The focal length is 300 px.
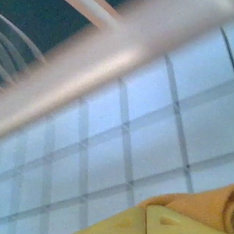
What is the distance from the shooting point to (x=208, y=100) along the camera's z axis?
423 millimetres

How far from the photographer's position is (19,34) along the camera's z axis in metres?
0.479

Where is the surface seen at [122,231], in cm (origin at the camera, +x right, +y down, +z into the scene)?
(0.2, 2.9, 7.4)

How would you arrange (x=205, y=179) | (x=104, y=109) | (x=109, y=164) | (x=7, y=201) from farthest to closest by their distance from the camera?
(x=7, y=201) > (x=104, y=109) > (x=109, y=164) > (x=205, y=179)

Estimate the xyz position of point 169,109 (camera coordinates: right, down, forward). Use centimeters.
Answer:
(8.4, -1.1, 46.1)

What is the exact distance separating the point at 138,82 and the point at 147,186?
7.37 inches

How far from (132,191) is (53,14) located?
0.291 meters

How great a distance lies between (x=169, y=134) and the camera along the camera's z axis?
44.5 centimetres

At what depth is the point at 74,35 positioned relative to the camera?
19.05 inches

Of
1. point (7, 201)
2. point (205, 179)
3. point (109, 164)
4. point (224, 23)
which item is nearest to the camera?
point (205, 179)

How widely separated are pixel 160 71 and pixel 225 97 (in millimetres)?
134

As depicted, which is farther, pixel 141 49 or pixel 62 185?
pixel 62 185

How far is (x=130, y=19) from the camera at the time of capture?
45.6 cm

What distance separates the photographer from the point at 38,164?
0.632 m

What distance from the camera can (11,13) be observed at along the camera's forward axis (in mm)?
445

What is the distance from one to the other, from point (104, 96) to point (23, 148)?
0.246m

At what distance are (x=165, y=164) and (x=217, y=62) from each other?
0.561ft

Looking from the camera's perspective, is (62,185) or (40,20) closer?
(40,20)

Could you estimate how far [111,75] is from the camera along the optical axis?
566 millimetres

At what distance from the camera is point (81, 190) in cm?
52.5

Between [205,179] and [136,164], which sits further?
[136,164]

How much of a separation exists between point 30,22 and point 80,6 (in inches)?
3.30

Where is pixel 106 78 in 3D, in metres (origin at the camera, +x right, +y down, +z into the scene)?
(-0.019, -0.074, 0.573)
